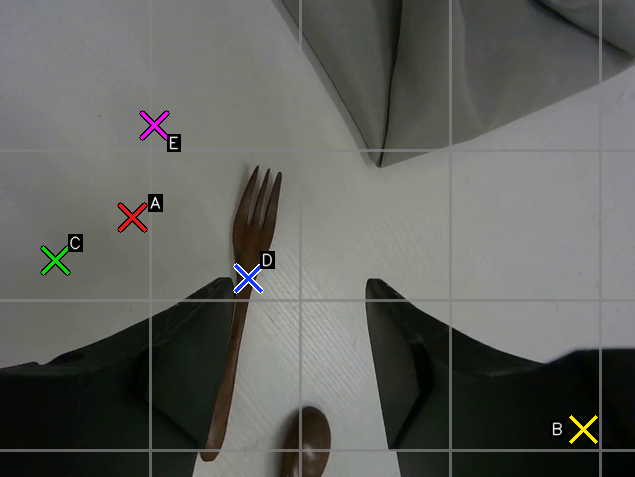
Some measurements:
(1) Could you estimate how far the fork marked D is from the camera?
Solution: Roughly 8.7 in.
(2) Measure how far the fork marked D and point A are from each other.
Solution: Roughly 2.7 in.
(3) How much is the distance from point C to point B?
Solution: Roughly 8.4 in.
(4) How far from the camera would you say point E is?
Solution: Roughly 8.0 in.
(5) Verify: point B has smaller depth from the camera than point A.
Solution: Yes.
